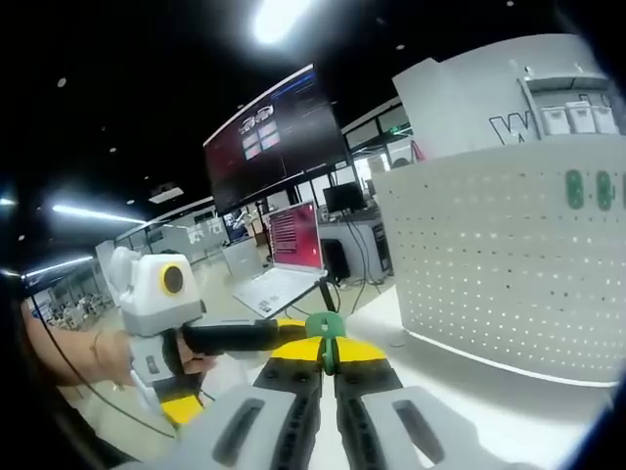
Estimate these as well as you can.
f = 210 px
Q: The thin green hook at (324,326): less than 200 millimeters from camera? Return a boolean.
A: true
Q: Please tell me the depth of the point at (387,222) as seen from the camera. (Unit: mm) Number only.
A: 388
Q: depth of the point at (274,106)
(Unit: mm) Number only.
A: 550
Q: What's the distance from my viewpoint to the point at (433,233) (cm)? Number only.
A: 30
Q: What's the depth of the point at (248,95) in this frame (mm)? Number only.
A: 2199
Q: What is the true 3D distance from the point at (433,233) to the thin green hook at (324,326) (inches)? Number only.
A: 10
